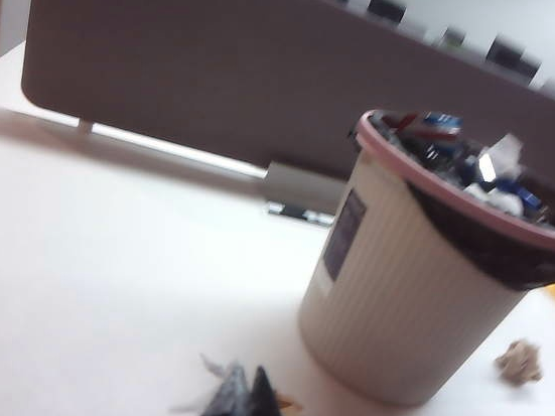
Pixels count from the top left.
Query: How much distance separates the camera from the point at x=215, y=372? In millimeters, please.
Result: 462 mm.
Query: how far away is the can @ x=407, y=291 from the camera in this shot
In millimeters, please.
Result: 423 mm.
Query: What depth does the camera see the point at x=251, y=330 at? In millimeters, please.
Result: 528 mm.
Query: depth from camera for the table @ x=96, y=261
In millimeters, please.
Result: 542 mm.
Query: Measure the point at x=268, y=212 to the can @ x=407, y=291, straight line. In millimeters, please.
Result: 396 mm.
